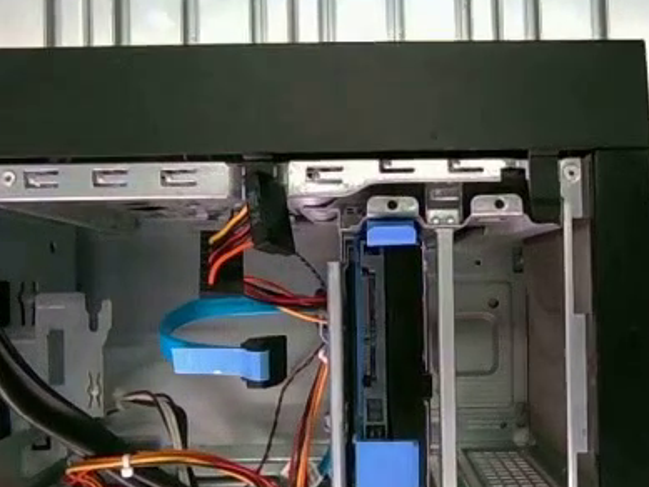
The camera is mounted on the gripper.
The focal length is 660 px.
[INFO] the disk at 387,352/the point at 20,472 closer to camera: The disk at 387,352.
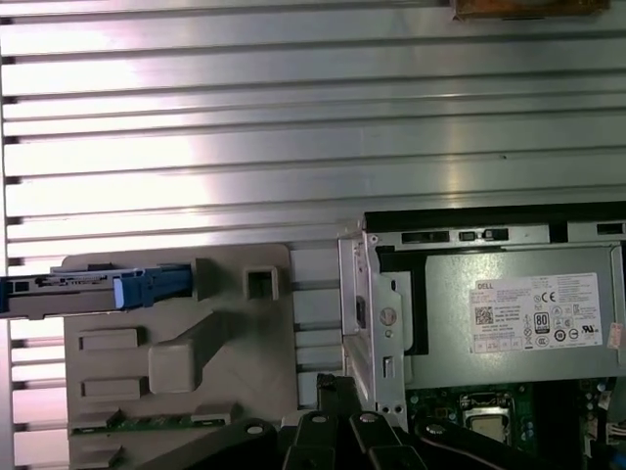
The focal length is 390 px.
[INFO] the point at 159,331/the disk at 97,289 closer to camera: The disk at 97,289.
